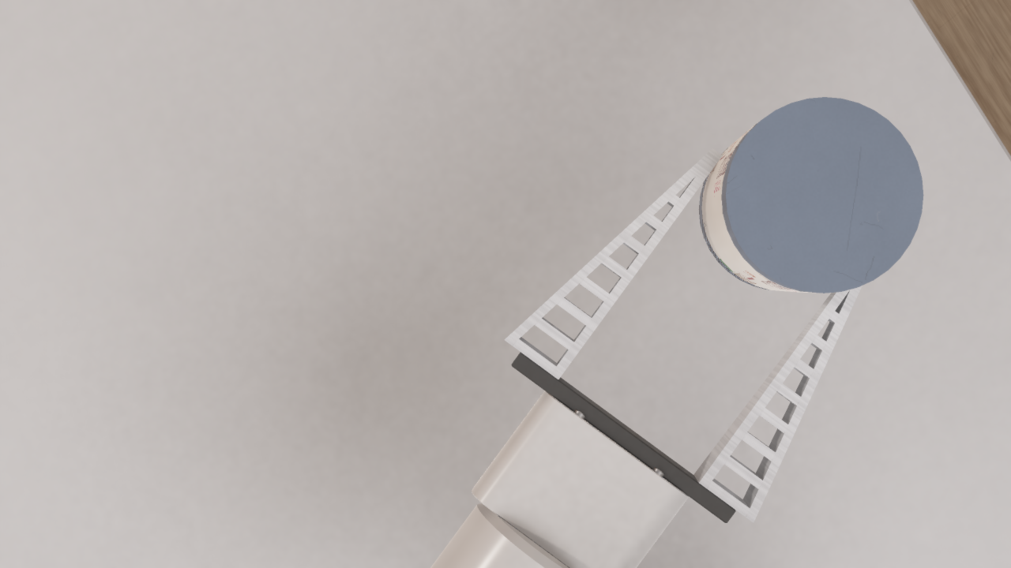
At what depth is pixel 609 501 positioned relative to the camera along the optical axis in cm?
58.5

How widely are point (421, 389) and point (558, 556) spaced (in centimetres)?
24.7

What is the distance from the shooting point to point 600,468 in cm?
58.5

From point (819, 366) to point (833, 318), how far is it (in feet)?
0.058

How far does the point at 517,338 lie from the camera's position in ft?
1.927

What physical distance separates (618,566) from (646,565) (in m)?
0.228

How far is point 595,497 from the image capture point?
585 millimetres

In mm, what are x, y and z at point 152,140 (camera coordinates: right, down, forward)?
(-176, -72, 838)

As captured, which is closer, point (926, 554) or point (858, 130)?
point (858, 130)

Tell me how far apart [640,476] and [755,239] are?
0.357ft

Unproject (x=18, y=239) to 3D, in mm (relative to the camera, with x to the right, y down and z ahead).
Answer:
(-242, -22, 838)

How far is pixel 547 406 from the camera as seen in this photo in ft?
1.928

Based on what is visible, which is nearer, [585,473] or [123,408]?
[585,473]

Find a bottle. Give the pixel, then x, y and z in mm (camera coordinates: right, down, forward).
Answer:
[813,199], at (94, -26, 518)

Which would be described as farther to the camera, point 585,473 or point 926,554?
point 926,554

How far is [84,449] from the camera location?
82.8 cm

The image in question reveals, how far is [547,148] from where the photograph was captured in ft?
2.712

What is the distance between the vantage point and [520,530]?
586mm
